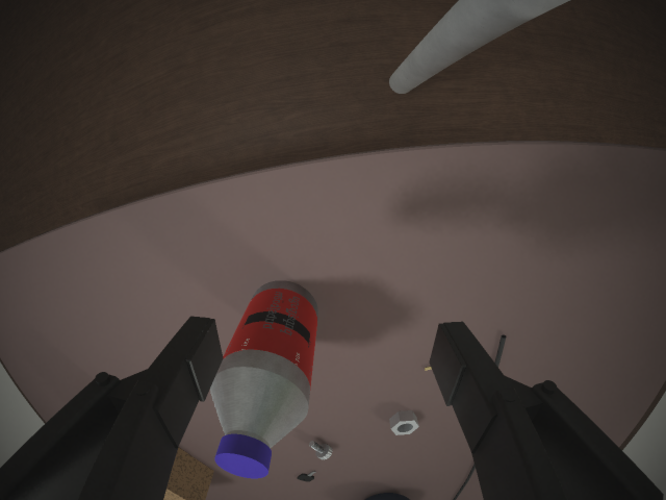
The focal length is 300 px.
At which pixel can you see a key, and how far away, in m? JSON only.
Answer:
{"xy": [307, 476], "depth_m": 0.396}

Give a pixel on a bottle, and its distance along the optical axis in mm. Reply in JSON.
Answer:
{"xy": [265, 377], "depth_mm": 156}

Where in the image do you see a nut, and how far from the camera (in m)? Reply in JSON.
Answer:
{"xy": [404, 419], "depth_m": 0.316}

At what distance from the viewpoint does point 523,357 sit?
30.0cm

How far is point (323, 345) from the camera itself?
0.950 ft

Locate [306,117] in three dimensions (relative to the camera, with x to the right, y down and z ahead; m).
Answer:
(-0.099, -0.495, 1.024)

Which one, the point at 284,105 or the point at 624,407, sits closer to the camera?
the point at 624,407

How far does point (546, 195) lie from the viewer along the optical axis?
0.229 metres

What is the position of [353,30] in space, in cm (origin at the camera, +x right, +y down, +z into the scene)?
(7.6, -82.1, 89.6)

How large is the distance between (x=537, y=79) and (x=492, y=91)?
0.854 feet

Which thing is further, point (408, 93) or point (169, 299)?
point (408, 93)

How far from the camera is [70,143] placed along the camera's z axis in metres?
1.025

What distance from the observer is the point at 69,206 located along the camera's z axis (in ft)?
3.763

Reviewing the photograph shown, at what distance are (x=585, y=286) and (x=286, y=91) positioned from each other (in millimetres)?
1076

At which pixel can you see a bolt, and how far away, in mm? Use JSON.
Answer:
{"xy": [322, 450], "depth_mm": 342}

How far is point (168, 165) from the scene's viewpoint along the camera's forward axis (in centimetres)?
108.6

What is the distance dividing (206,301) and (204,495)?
15.74 inches

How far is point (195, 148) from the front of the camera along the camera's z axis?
1.064m

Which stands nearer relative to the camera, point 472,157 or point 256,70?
point 472,157

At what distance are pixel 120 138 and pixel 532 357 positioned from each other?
1565 mm

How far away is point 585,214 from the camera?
0.764 ft
